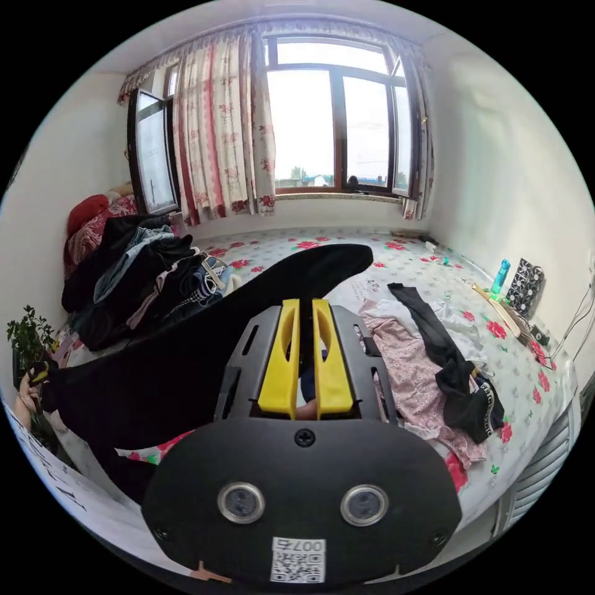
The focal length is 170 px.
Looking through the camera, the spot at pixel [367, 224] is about one hundred sixty-four centimetres away.
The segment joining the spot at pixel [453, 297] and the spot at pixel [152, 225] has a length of one hundred fifty-one centimetres.
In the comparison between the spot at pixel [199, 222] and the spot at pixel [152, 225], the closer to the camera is the spot at pixel [152, 225].
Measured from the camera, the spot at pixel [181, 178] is one hundred twenty-seven centimetres away.
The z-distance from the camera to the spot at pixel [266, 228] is one hundred sixty-seven centimetres.
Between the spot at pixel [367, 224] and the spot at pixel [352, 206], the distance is twenty-five centimetres.
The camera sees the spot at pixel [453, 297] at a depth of seventy-five centimetres.
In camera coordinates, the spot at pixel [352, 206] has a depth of one hundred fifty-three centimetres.
